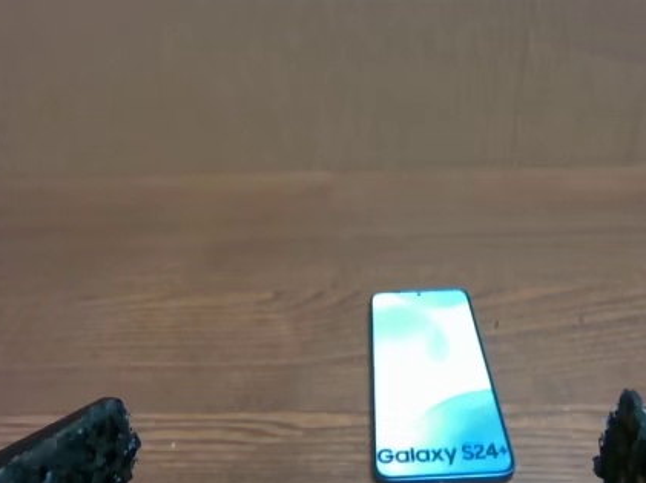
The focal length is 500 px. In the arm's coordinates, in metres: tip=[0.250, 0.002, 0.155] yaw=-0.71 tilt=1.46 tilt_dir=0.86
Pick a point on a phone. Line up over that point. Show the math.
Phone: at (439, 387)
Going straight down, the gripper lands: below the picture
Gap right in the picture ≈ 0.035 m
Gap up in the picture ≈ 0.150 m
Picture right, in the arm's axes = (cos(yaw), sin(yaw)) = (cos(-0.71), sin(-0.71)) = (0.758, -0.652)
Picture up, in the arm's axes = (-sin(yaw), cos(yaw)) = (0.652, 0.758)
Move = gap right * picture right + gap up * picture up = 0.035 * (0.758, -0.652) + 0.150 * (0.652, 0.758) = (0.124, 0.091) m
Goal = tip + move = (0.250, 0.002) + (0.124, 0.091) = (0.374, 0.093) m
Length of the move = sqrt(0.124^2 + 0.091^2) = 0.154 m
Lined up before the move (within 0.02 m)? 0.154 >= 0.02, so no
